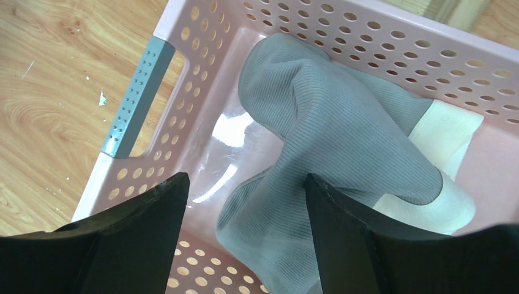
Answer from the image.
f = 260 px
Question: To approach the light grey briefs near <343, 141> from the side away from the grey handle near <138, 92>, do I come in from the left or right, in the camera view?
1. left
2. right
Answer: 2

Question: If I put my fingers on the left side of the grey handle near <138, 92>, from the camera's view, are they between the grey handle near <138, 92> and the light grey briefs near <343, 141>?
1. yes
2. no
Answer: 2

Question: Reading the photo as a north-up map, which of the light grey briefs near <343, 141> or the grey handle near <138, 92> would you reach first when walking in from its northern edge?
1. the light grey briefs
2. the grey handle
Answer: 2

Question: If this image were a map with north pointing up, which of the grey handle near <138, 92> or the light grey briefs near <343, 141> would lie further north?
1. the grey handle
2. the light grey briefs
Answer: 1

